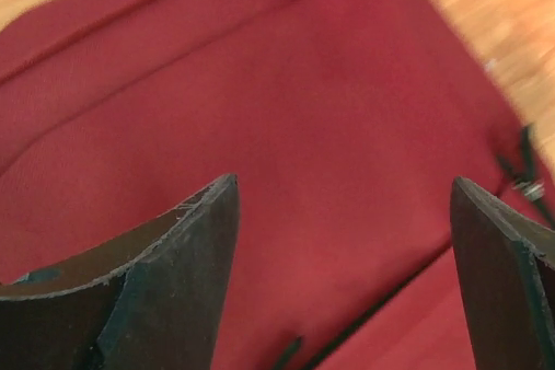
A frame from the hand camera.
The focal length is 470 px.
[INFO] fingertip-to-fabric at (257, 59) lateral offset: Left by 44 millimeters.
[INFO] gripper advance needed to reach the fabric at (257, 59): 92 millimeters.
